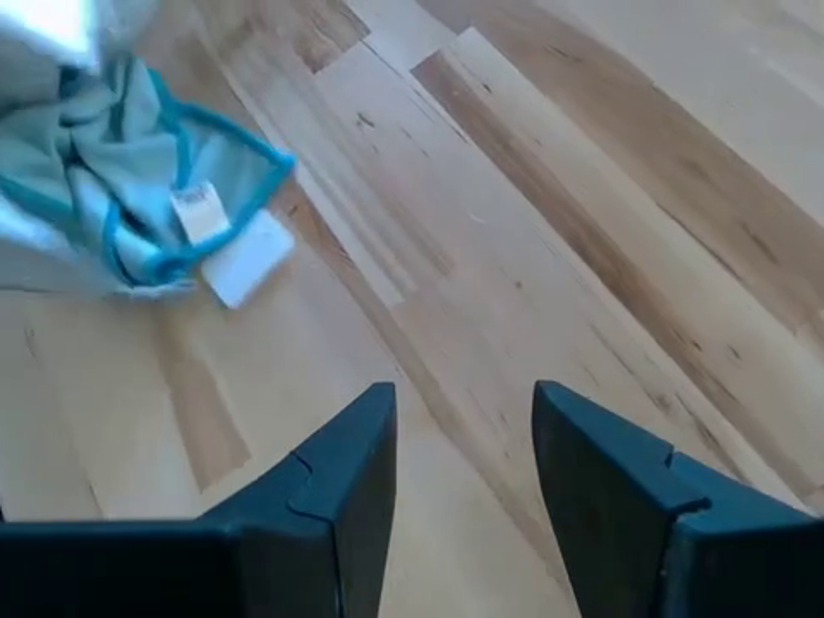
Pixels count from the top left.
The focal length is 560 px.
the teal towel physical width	12.9 centimeters
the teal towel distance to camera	30.1 centimeters
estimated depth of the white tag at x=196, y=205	30.8 centimeters
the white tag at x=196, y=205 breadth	2.3 centimeters
